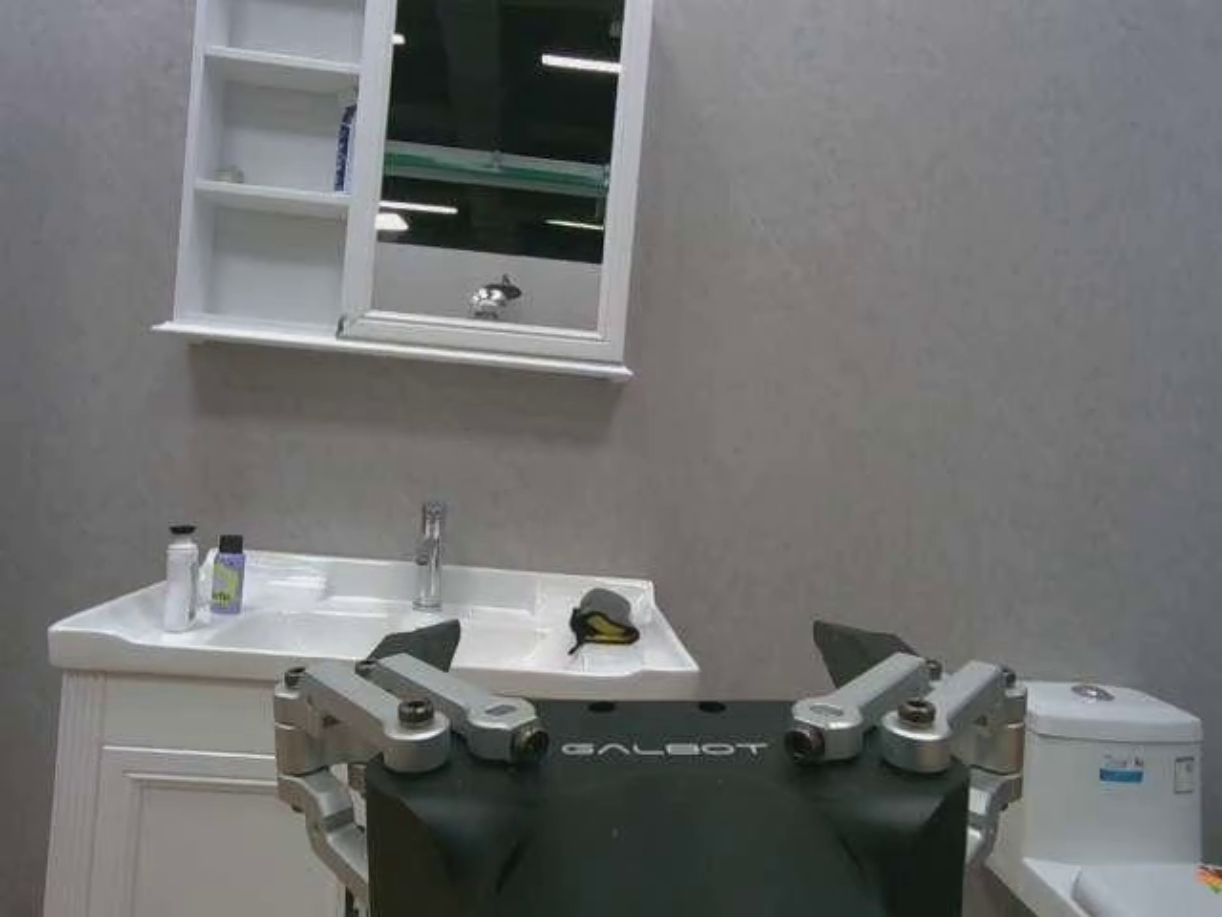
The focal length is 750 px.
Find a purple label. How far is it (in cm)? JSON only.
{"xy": [226, 575], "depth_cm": 116.1}
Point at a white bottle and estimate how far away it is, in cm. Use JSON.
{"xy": [182, 579], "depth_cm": 104.7}
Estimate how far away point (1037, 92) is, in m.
1.43
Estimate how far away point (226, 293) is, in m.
1.34
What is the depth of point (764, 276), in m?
1.41
